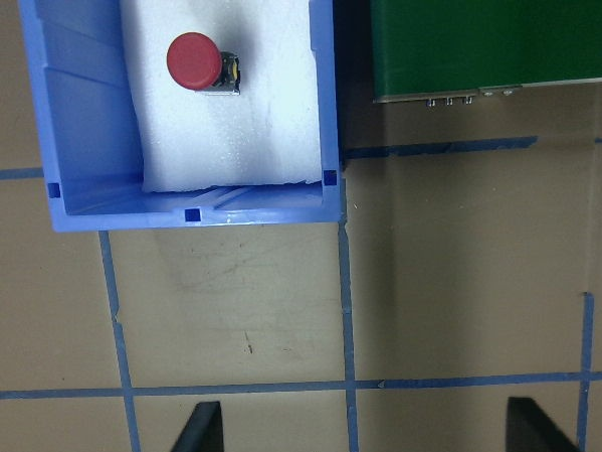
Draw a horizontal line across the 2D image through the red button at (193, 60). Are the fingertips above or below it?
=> In the 2D image, the fingertips are below the red button at (193, 60).
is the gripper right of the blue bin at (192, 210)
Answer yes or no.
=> yes
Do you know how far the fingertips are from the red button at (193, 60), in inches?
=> From the fingertips, the distance to the red button at (193, 60) comes to 10.5 inches.
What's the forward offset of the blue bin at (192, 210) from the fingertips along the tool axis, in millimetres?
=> Along the gripper's pointing direction, the blue bin at (192, 210) lies ahead of the fingertips by 164 millimetres.
